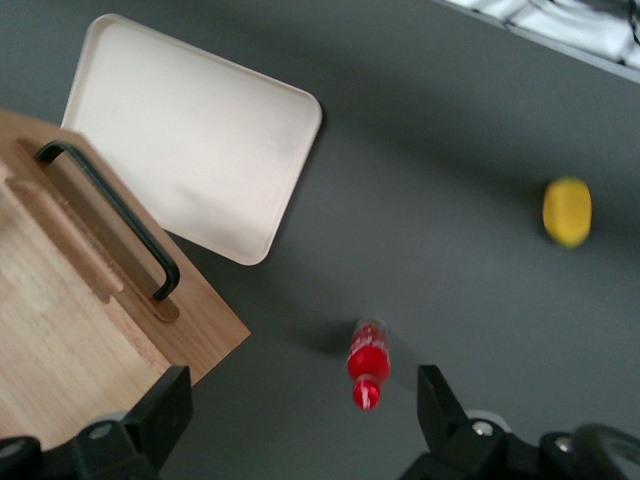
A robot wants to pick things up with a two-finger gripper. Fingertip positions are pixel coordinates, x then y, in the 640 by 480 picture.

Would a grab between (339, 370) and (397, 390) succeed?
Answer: Yes

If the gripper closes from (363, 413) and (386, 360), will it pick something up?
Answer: Yes

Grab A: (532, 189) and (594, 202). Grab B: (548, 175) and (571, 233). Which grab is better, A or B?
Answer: A

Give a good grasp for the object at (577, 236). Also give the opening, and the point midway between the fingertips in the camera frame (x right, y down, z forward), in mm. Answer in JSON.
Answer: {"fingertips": [[560, 245], [564, 178]], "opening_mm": 90, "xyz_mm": [320, -38, 515]}

